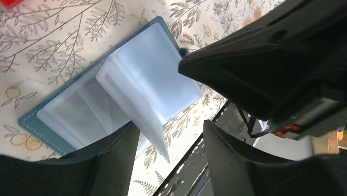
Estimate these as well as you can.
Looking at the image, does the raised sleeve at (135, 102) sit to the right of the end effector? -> No
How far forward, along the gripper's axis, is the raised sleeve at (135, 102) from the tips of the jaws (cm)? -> 1.2 centimetres
